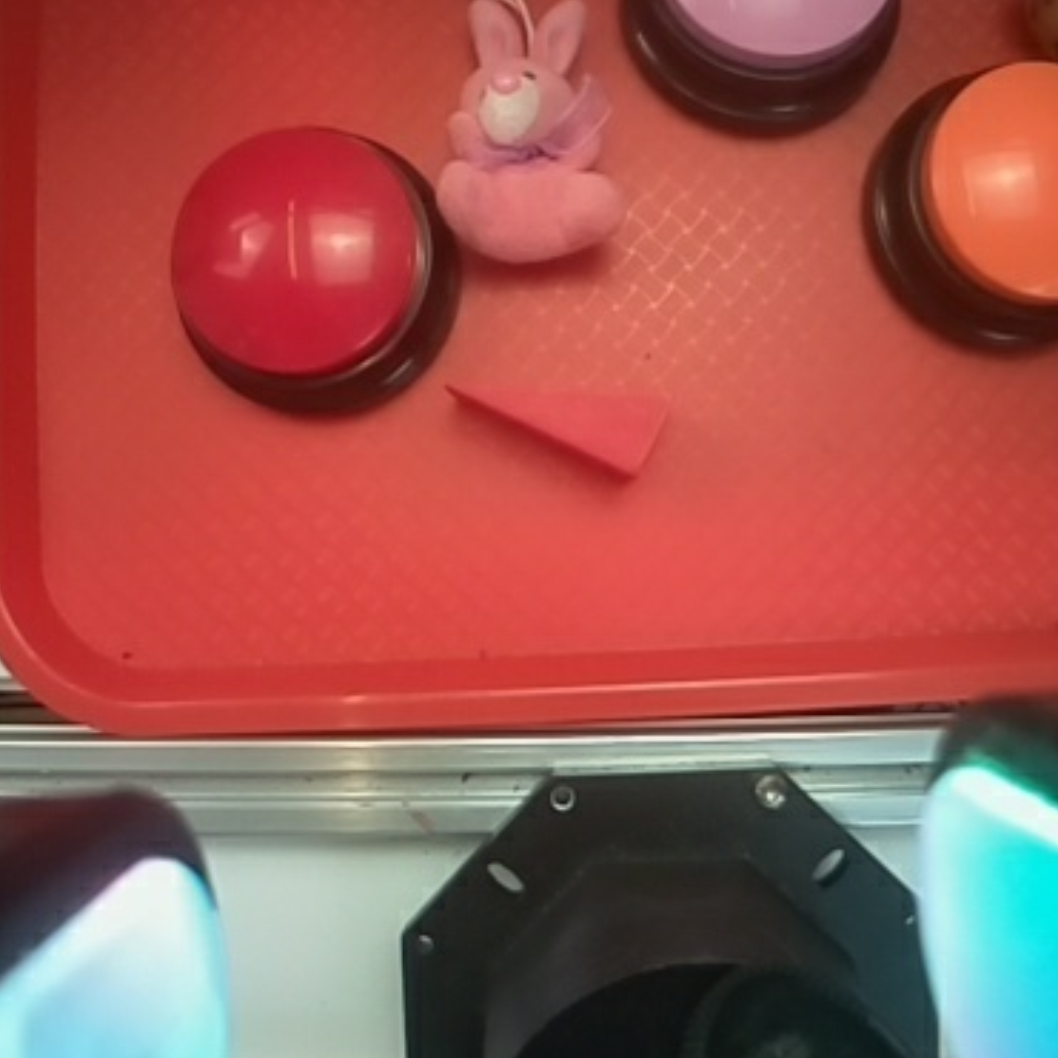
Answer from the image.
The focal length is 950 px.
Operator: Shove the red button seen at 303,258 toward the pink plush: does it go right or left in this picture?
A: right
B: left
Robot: A: right
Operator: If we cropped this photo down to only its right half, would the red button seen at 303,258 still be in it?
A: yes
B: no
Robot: B: no
